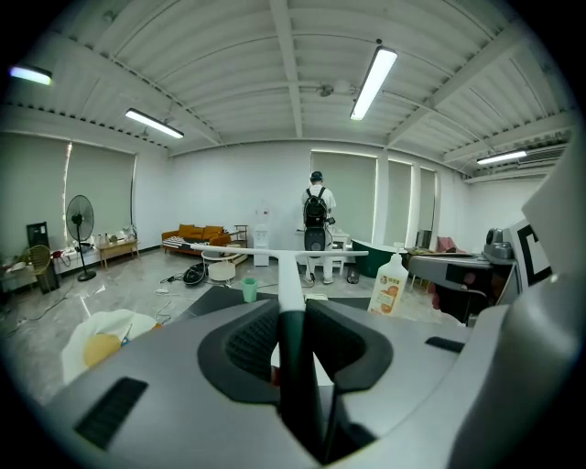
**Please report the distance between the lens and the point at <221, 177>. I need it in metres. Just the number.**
3.27

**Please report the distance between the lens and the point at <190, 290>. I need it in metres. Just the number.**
1.75

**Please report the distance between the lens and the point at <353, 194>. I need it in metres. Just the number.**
3.16

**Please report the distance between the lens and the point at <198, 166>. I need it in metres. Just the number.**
3.27

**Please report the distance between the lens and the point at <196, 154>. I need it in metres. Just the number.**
3.24

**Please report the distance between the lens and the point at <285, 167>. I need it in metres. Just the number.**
3.16

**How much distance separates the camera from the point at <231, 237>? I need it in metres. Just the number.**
3.37

